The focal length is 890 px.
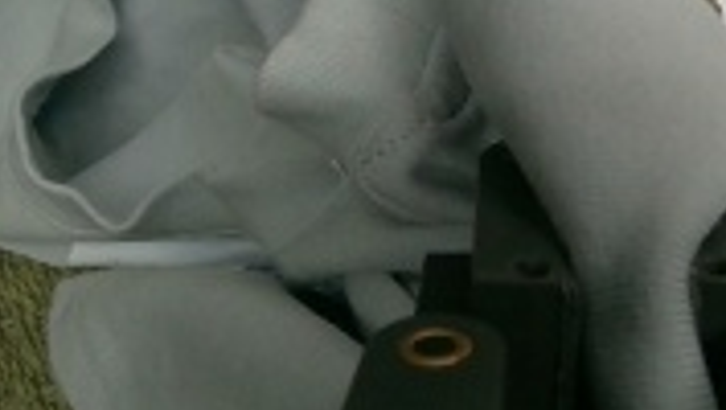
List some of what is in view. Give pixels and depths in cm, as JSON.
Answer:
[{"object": "garment", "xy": [223, 14], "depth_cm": 22.5}]

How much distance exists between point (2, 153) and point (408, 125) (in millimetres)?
135

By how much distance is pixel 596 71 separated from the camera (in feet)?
0.29

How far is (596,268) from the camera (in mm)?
87

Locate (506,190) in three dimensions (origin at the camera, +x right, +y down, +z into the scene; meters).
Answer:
(0.016, -0.002, 0.098)

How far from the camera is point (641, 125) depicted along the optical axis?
0.09 m

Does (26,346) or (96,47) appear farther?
(26,346)

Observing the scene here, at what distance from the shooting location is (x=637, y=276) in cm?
8.4

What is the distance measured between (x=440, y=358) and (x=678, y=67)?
0.04 meters

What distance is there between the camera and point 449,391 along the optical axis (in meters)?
0.07

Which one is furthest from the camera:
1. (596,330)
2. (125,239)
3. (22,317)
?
(22,317)

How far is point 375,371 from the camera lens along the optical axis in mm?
72

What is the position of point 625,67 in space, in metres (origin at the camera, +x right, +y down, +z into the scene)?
(0.027, -0.014, 0.089)

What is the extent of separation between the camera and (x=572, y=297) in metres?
0.08

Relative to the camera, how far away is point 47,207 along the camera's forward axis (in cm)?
22.5

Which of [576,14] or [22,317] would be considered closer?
[576,14]

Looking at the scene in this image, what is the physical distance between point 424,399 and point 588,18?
4.5 cm
